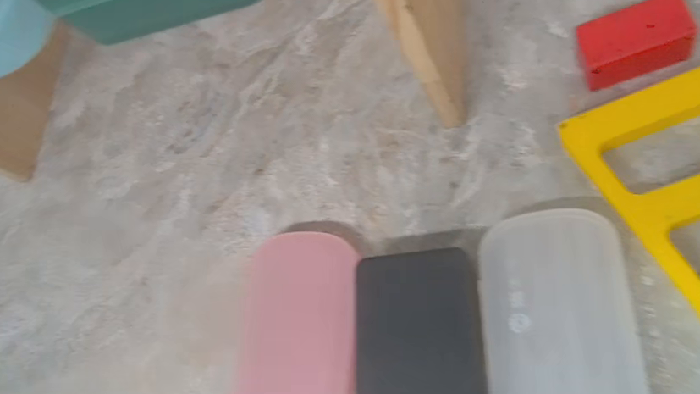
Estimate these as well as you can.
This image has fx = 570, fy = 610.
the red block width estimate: 0.04 m
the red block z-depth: 0.32 m
